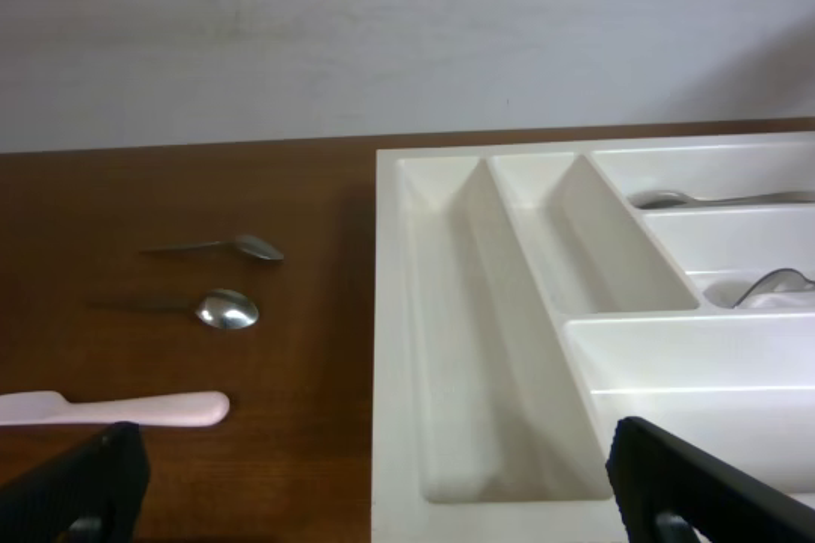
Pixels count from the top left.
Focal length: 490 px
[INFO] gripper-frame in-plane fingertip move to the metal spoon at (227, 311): Left: 103mm, down: 95mm.
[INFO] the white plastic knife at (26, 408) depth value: 279mm.
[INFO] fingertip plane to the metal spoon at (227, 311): 211mm.
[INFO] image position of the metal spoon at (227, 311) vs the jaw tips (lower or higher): Higher.
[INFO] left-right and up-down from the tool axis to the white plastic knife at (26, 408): Left: 204mm, down: 121mm.
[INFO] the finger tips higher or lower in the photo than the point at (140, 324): Lower.
